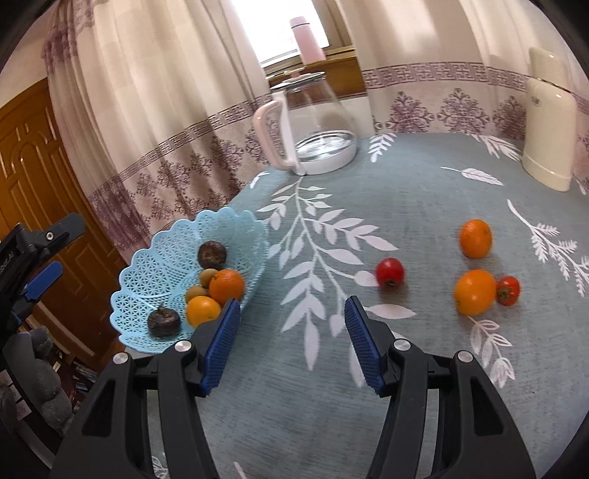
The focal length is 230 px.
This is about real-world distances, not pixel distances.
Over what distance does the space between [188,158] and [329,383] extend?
84.4cm

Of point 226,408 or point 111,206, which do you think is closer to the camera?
point 226,408

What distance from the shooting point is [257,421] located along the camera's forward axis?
13.6 cm

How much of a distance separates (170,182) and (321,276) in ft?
3.076

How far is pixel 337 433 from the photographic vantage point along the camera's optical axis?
116mm

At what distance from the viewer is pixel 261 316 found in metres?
0.221

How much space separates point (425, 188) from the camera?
280 millimetres

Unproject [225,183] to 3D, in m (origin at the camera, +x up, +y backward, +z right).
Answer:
(0.211, -0.766, -0.240)

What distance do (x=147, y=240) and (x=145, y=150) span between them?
66.6 centimetres

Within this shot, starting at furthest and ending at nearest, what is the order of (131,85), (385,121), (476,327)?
(131,85) → (385,121) → (476,327)

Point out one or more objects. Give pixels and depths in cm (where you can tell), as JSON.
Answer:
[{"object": "leaf-print tablecloth", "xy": [423, 192], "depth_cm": 27.6}, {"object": "round tomato", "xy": [389, 272], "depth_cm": 18.5}, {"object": "blue basket", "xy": [162, 254], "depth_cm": 29.9}, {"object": "glass kettle", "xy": [313, 129]}]

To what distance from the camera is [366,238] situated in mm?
253

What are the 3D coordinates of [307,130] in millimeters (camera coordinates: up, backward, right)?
(223, -413, 31)

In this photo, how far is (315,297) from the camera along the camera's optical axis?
0.717 feet

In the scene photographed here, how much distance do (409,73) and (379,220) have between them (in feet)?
1.420

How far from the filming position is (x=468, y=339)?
0.130m

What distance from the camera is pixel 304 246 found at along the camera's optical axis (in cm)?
27.9

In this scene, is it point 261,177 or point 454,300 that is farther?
point 261,177
